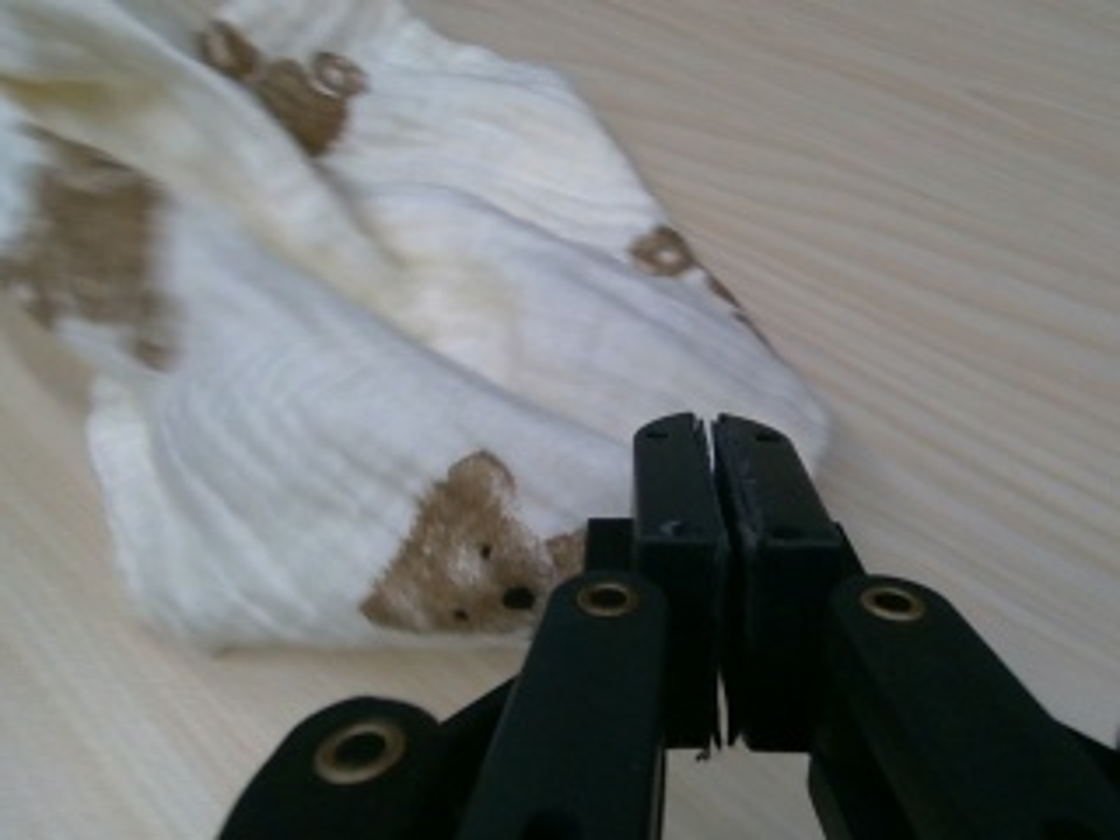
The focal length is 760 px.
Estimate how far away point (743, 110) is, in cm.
24.8
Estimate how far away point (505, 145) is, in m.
0.233
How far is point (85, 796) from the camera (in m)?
0.148
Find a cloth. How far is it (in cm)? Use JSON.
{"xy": [313, 211], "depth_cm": 18.4}
